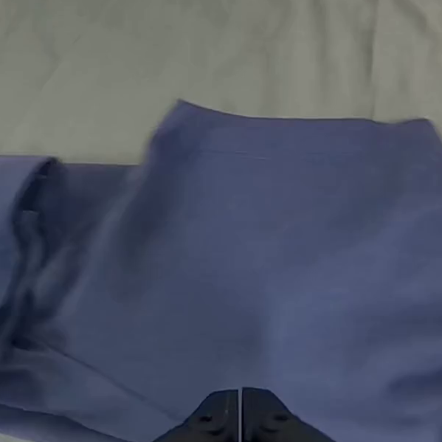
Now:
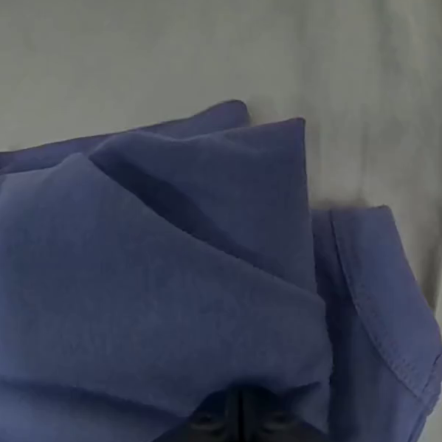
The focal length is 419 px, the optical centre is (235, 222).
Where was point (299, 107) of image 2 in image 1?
[262, 117]
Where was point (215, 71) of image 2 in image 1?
[204, 89]
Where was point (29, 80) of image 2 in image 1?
[52, 80]
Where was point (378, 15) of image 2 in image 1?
[320, 60]
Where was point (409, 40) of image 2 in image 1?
[340, 79]
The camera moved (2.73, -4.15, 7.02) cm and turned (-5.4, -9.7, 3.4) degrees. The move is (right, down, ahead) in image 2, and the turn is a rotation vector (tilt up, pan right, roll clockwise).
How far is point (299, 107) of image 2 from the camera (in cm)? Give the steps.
Match in image 1: (262, 117)
Lens distortion: small
With the camera's turn undone = (262, 117) rotated by (5.4, 9.7, -3.4) degrees = (329, 67)
Disparity in y = 67 - 107 = -40 px
Pixels from centre = 67 - 222 = -155 px
Depth = (focal length * move down - pixels from centre * move ahead) / disparity = (419 * (-4.15) - (-155) * 7.02) / (-40) = (-1738.85 - (-1088.1)) / (-40) = -650.75 / (-40) = 16.3 cm
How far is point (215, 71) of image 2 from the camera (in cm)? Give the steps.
Match in image 1: (204, 89)
Lens distortion: too large to triangulate
Estimated depth ~ 18.1 cm
